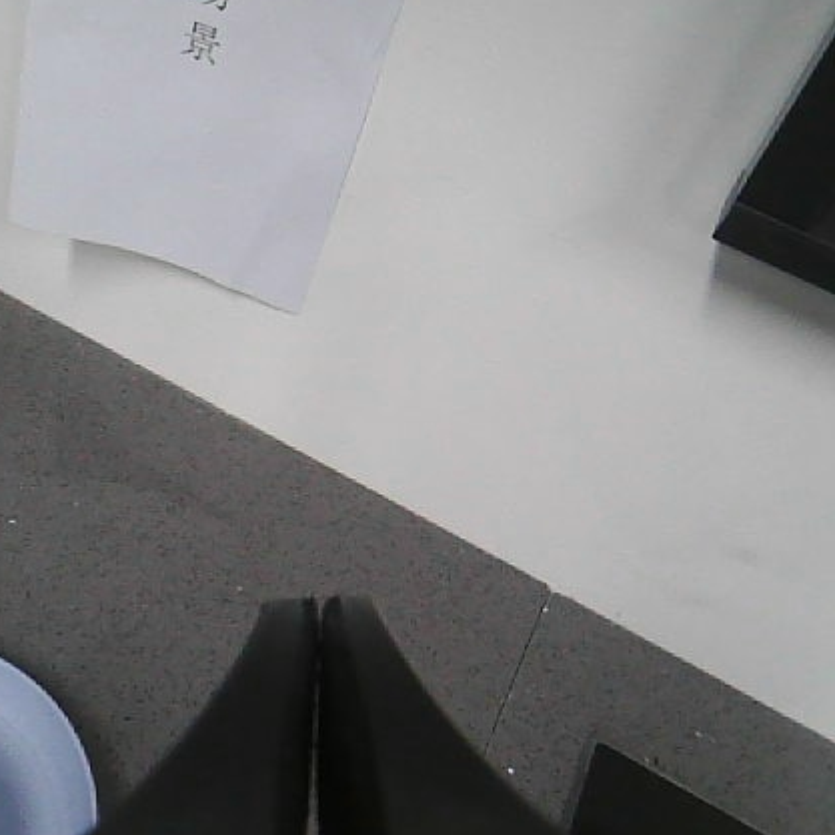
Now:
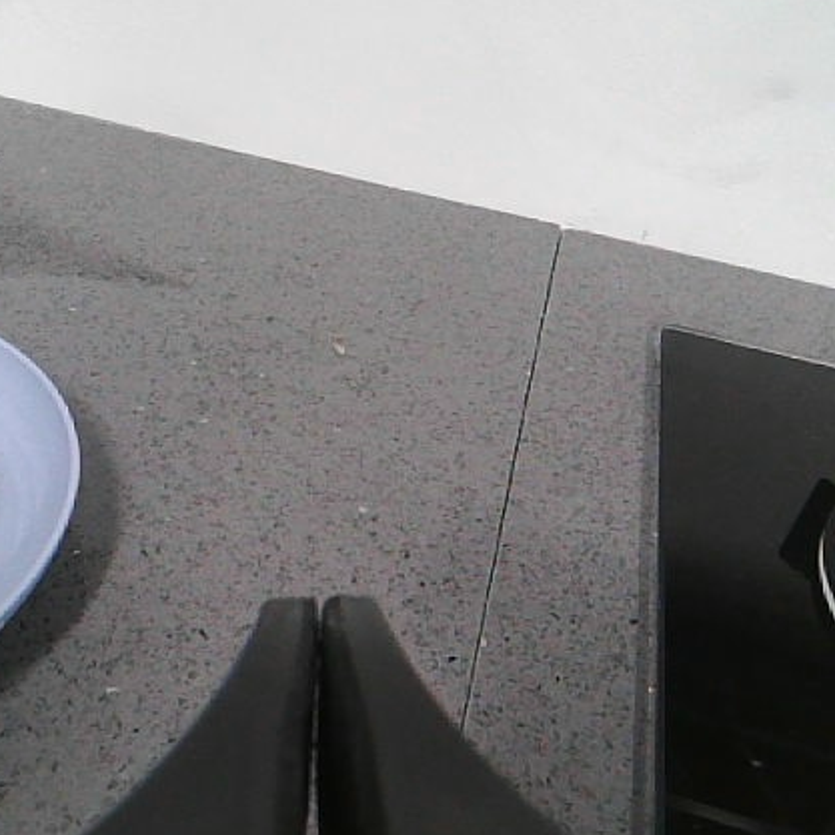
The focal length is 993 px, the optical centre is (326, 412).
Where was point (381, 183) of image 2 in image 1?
[408, 508]
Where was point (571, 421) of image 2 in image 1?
hidden
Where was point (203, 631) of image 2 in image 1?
out of view
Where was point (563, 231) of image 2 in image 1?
[550, 594]
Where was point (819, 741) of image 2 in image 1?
out of view
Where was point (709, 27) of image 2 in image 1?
[693, 497]
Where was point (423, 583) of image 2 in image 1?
out of view
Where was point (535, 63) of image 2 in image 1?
[547, 472]
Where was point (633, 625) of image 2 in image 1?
out of view
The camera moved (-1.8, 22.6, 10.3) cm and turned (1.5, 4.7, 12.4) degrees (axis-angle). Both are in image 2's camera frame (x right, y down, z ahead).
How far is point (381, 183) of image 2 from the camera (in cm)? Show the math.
Match in image 1: (408, 508)
Lens distortion: small
With the camera's turn undone = (408, 508) rotated by (-1.5, -4.7, -12.4) degrees = (349, 523)
Disparity in y = 523 − 183 = 340 px
Pixels from centre = 523 − 412 = 111 px
Depth = (focal length × move down − pixels from centre × move ahead) / disparity = (993 × 22.6 − 111 × 10.3) / 340 = (22441.8 − 1143.3) / 340 = 21298.5 / 340 = 62.6 cm
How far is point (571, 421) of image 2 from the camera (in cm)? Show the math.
Match in image 1: hidden, so can't triangulate
Depth ≈ 45.6 cm
